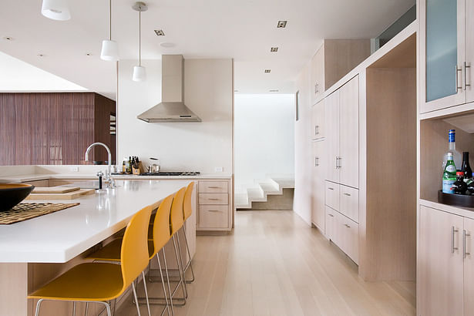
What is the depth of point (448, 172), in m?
1.90
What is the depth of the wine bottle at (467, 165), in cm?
190.9
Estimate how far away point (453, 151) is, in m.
1.98
